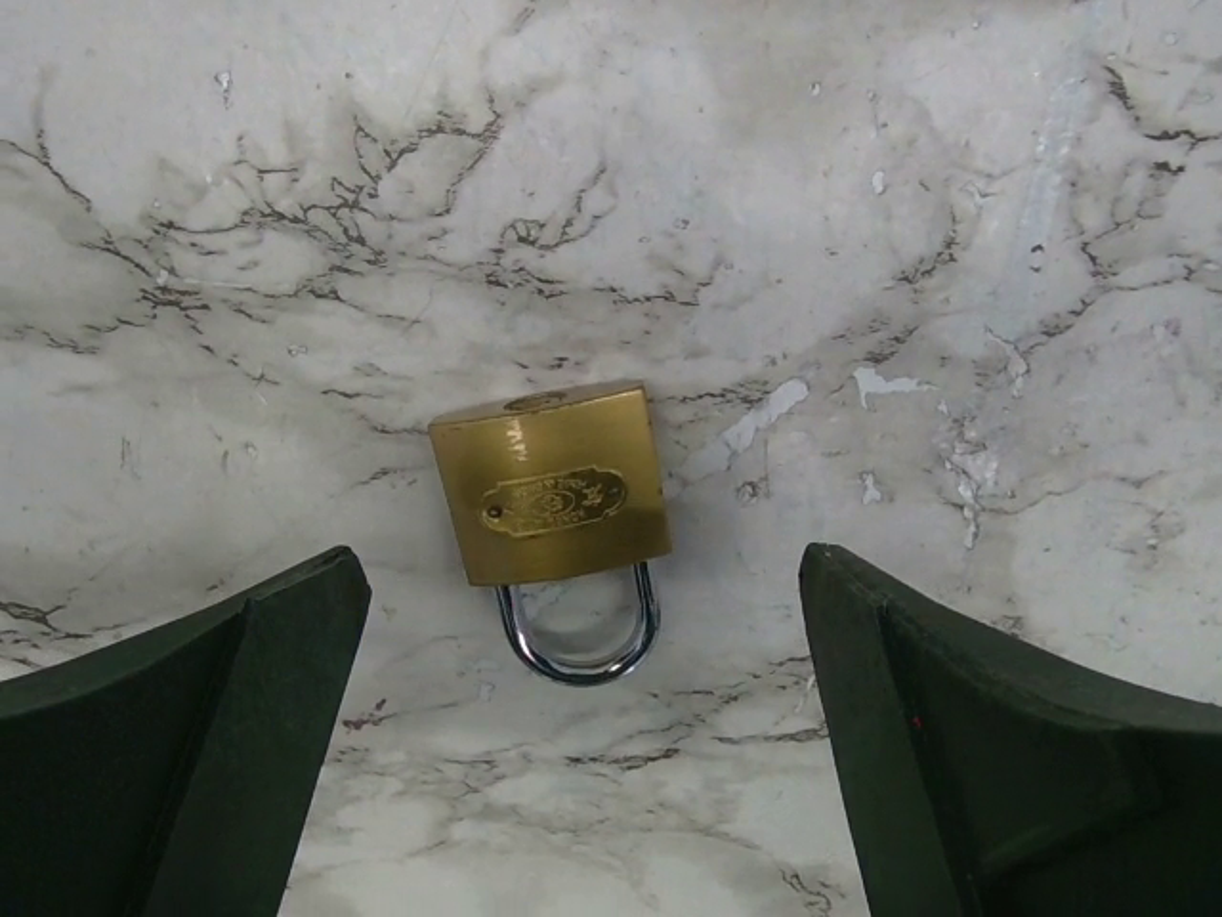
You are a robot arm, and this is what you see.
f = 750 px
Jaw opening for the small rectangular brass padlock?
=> 4.7 cm
